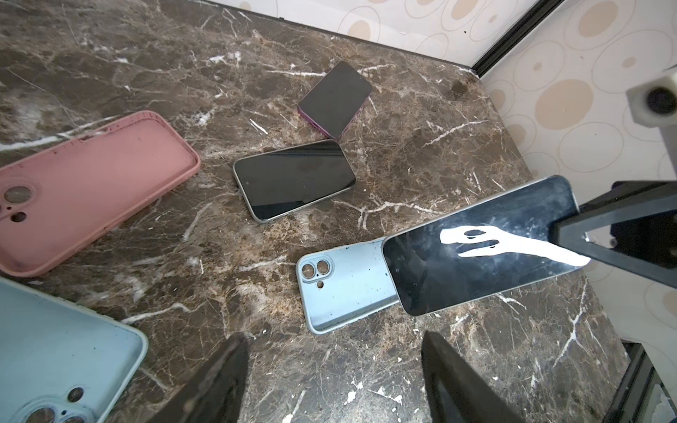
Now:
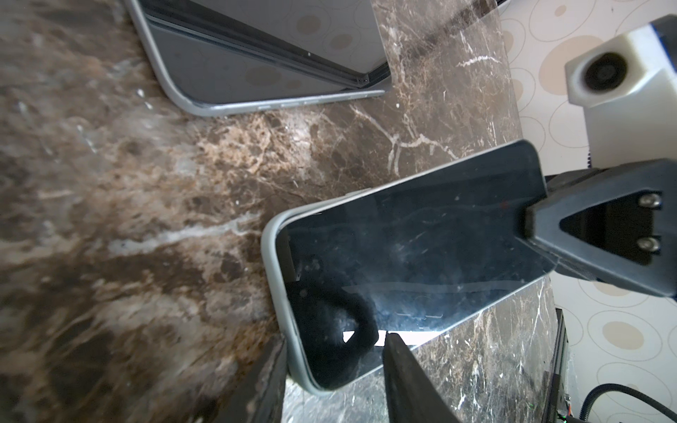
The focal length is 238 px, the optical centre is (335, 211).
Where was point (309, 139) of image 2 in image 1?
[308, 221]
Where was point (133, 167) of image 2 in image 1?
[244, 243]
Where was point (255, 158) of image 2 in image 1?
[283, 233]
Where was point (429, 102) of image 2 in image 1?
[393, 179]
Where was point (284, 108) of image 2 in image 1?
[295, 211]
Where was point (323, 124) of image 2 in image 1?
[315, 213]
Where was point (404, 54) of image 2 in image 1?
[369, 159]
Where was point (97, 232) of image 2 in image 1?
[236, 264]
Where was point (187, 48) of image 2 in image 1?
[259, 202]
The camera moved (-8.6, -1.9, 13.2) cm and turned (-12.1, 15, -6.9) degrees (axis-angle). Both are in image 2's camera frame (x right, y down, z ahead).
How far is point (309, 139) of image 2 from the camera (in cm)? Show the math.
Match in image 1: (308, 221)
Lens distortion: small
With the camera's turn undone = (308, 221) rotated by (12.1, -15, 6.9) degrees = (242, 161)
Parallax in x = 242 - 309 = -67 px
Pixels from centre = 242 - 335 = -93 px
Depth = (focal length × move right - pixels from centre × move ahead) / parallax = (238 × (-8.6) - (-93) × 13.2) / (-67) = (-2046.8 - (-1227.6)) / (-67) = -819.2 / (-67) = 12.2 cm
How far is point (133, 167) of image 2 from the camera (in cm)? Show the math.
Match in image 1: (244, 243)
Lens distortion: small
With the camera's turn undone = (244, 243) rotated by (12.1, -15, 6.9) degrees = (162, 176)
Parallax in x = 162 - 133 = 29 px
Pixels from centre = 162 - 335 = -173 px
Depth = (focal length × move right - pixels from centre × move ahead) / parallax = (238 × (-8.6) - (-173) × 13.2) / 29 = (-2046.8 - (-2283.6)) / 29 = 236.8 / 29 = 8.2 cm
